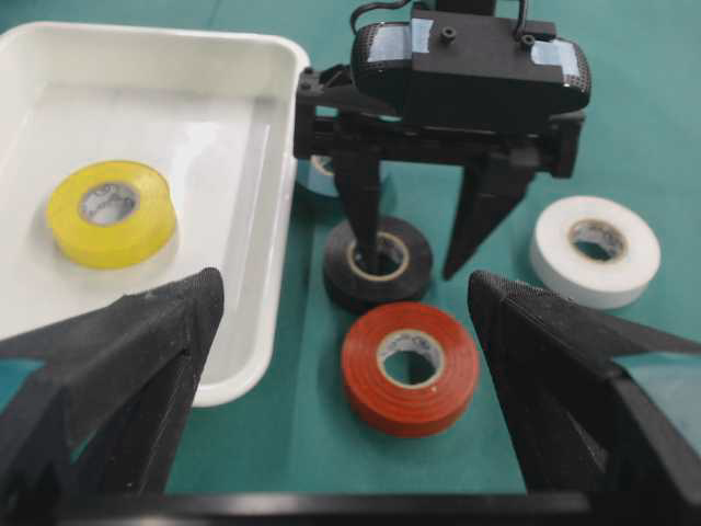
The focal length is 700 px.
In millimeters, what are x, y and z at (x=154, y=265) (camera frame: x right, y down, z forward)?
(-113, 5, 425)

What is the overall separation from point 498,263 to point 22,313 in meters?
0.287

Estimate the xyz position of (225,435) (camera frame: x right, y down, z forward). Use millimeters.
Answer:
(-60, 93, 363)

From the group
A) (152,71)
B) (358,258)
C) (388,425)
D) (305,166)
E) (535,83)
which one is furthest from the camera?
(152,71)

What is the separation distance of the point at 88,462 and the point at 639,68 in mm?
565

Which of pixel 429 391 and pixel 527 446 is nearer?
pixel 527 446

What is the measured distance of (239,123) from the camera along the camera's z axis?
50.9 centimetres

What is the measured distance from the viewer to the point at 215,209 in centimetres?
45.6

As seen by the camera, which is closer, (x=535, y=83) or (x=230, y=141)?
(x=535, y=83)

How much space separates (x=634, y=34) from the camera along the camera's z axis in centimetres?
59.9

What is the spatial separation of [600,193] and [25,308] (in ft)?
1.240

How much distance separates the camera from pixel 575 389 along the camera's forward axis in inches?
4.06

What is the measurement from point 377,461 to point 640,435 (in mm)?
283

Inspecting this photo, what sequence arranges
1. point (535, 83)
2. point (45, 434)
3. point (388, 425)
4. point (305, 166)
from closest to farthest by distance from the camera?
point (45, 434) < point (535, 83) < point (388, 425) < point (305, 166)

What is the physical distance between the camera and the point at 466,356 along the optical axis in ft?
1.235

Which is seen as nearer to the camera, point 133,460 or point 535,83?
point 133,460

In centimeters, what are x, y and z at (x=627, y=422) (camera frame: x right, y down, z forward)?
(3.7, 2.1, 8.8)

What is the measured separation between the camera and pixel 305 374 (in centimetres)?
38.7

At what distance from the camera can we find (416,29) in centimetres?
27.2

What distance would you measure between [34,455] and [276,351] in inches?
12.08

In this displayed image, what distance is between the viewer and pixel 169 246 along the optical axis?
1.429ft

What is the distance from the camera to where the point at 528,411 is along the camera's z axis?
0.133 meters

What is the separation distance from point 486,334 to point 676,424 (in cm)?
6.5
